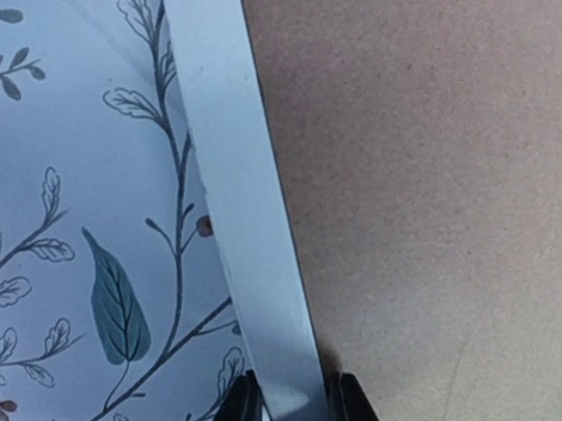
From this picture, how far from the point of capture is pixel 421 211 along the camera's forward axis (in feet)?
0.317

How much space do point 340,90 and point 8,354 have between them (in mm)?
107

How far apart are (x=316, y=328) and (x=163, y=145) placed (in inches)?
2.21

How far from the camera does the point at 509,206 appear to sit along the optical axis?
10.3cm

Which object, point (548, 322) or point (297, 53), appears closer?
point (297, 53)

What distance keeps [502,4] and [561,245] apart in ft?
0.255

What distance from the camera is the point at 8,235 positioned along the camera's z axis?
0.272 ft

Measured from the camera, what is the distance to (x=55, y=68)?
8.0 cm

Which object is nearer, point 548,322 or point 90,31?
point 90,31

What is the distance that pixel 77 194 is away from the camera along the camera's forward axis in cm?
8.6

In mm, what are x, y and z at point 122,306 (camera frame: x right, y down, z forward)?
(-38, 24, 92)

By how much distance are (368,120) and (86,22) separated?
0.229ft

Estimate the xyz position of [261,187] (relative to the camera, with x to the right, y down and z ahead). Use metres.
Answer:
(-0.004, -0.005, 0.086)

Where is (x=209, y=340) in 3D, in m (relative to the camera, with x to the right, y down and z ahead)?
(-0.018, 0.033, 0.099)

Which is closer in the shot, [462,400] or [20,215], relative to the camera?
[20,215]

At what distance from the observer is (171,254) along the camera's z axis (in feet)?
0.306

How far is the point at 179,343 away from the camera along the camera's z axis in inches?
3.82

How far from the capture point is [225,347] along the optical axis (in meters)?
0.100

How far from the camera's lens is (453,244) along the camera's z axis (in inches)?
3.94

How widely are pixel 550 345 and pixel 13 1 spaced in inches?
7.54
